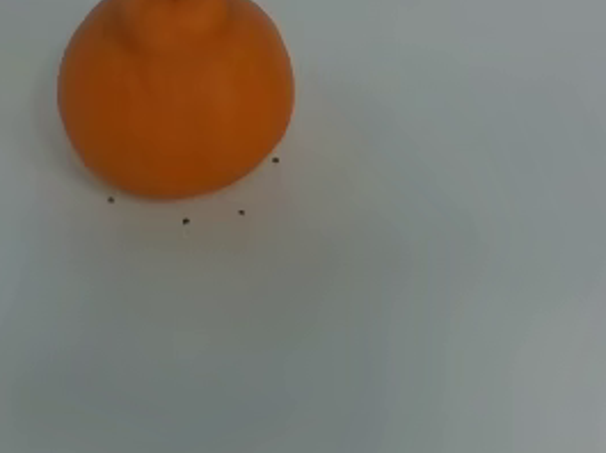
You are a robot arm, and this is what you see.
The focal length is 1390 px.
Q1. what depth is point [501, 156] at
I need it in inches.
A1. 21.0 in

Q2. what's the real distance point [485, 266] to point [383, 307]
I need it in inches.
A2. 1.7 in

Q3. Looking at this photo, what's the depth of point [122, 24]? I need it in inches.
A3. 18.5 in

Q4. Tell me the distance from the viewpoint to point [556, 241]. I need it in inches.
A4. 20.0 in

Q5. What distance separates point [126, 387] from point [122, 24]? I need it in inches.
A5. 4.8 in

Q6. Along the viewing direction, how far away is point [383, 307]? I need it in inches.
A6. 18.9 in

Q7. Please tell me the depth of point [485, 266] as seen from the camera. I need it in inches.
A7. 19.5 in

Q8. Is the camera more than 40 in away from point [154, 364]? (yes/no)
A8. no

